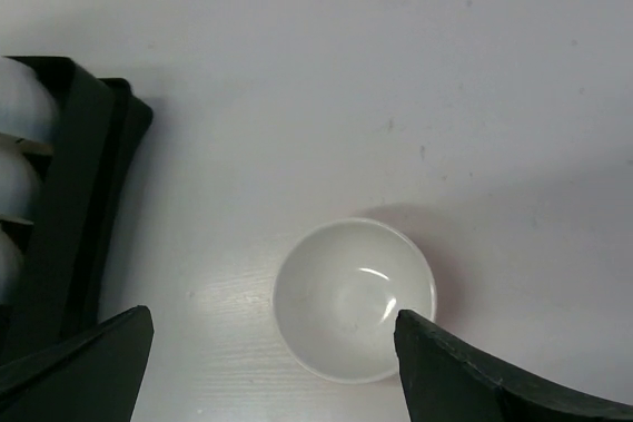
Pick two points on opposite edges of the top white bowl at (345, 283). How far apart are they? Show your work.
Physical span ≈ 11.7 cm
Edges: (306, 366), (398, 232)
Span in the image = √((398 − 306)² + (366 − 232)²) = 163 px
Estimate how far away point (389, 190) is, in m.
0.363
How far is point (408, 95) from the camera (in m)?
0.368
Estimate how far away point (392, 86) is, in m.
0.374
